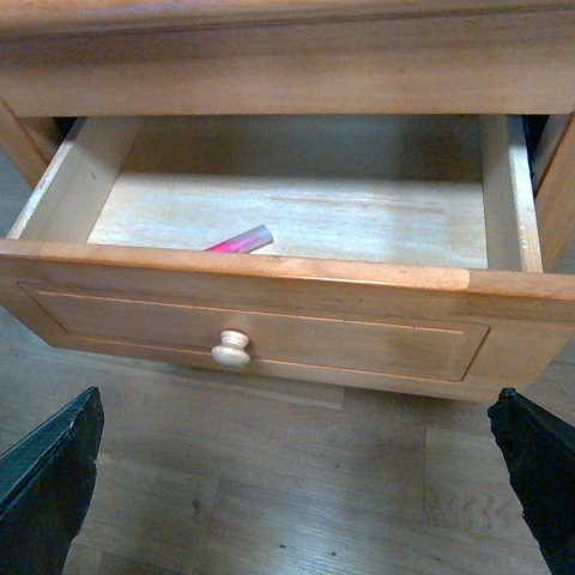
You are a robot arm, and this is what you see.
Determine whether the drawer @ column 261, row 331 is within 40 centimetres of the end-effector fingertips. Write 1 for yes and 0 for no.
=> 1
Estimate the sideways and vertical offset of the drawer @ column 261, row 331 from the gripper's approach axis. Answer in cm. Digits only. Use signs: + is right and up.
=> (-0.1, -9.9)
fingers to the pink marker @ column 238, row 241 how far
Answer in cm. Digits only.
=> 29.0
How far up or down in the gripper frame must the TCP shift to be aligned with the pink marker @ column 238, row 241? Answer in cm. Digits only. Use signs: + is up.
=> -8.6
